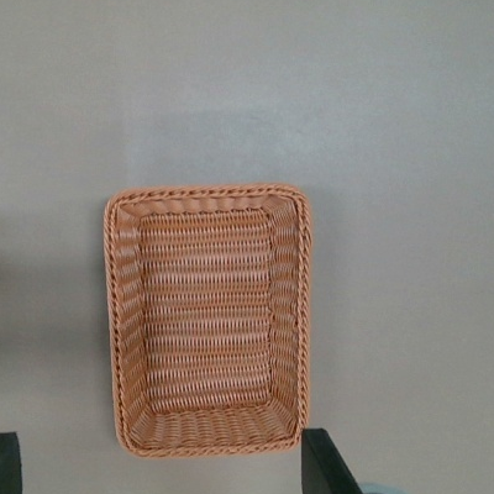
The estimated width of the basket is nine inches.
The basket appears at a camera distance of twenty-five inches.
